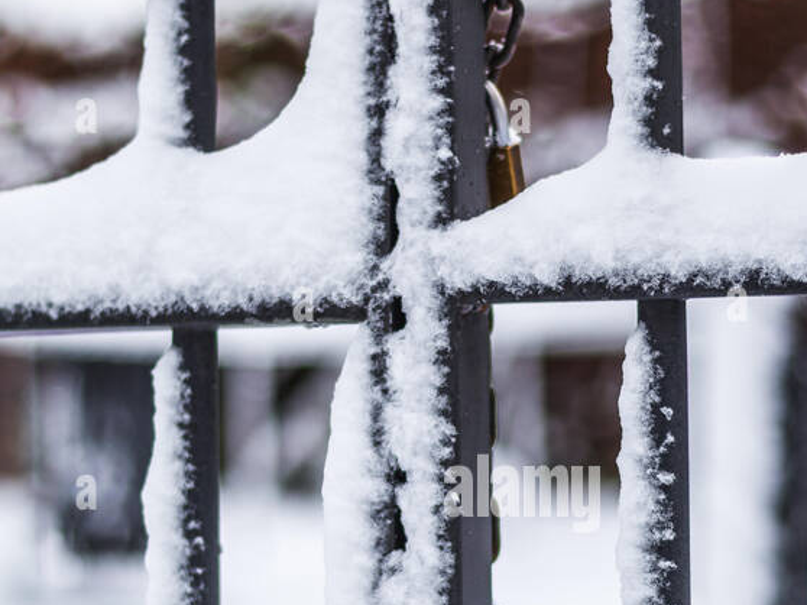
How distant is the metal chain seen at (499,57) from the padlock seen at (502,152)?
approx. 0.038m
